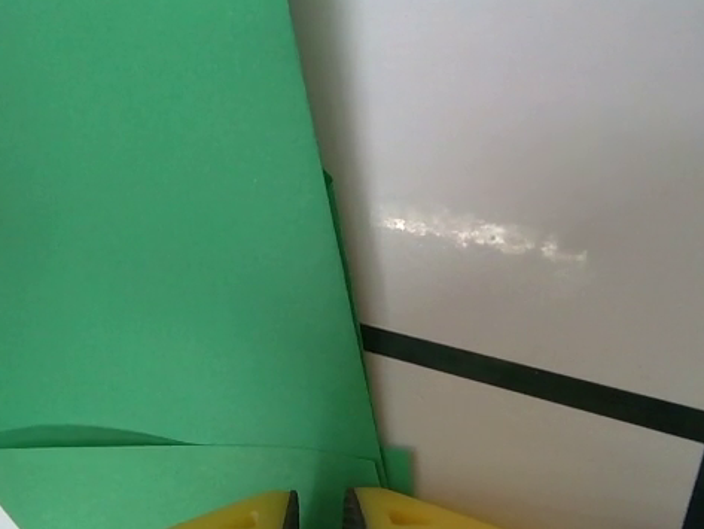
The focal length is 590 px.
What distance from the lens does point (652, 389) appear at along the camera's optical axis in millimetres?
74

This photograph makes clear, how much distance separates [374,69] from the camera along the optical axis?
0.087 meters

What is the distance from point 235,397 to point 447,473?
0.121 ft

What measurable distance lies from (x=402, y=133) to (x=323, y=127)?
0.013 m

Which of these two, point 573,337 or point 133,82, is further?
point 133,82

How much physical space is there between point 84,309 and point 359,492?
6.6cm

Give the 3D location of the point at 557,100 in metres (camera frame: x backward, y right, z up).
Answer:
(-0.077, 0.026, 0.020)

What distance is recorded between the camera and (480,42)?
0.080 metres

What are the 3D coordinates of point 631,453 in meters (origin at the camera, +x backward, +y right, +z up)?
(-0.075, 0.035, -0.024)

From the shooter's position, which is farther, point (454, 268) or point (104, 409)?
point (104, 409)

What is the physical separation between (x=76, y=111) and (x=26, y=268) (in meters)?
0.036

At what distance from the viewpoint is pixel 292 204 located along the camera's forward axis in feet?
0.299

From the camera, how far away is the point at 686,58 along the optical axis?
7.1 cm

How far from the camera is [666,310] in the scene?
2.87 inches

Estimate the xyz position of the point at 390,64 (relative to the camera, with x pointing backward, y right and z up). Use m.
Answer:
(-0.086, 0.005, 0.028)

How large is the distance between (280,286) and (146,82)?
44mm

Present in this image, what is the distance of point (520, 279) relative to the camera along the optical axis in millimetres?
80

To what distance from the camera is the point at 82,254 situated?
0.367 feet

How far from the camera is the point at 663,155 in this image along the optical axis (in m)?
0.072

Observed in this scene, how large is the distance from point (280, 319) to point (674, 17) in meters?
0.065

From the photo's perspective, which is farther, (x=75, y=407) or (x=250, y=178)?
(x=75, y=407)
